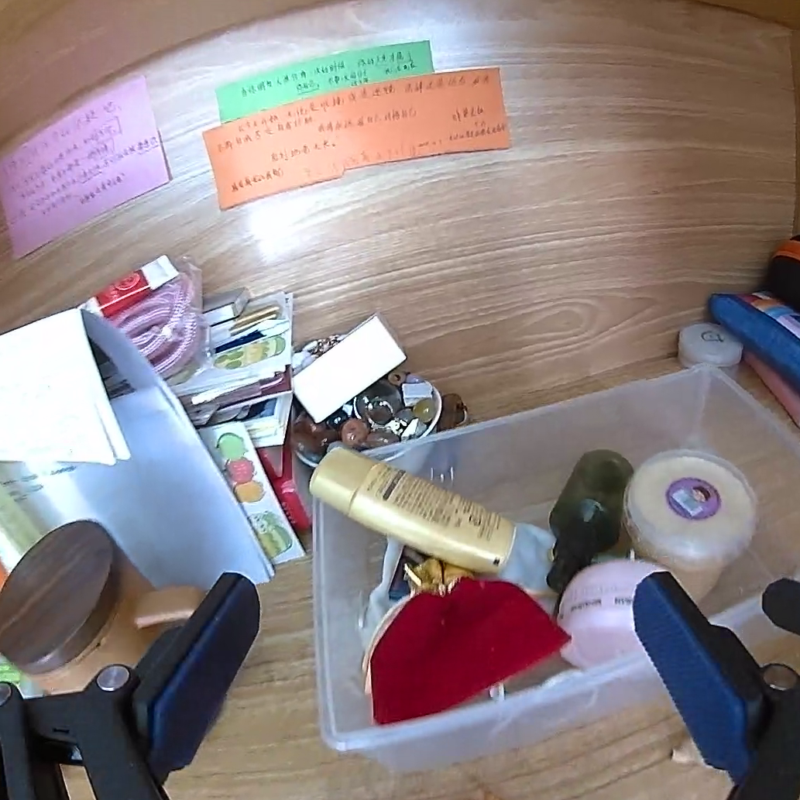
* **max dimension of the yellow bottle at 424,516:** 4 in
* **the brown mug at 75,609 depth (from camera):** 6 in
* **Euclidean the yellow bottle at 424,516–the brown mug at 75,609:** 7 in
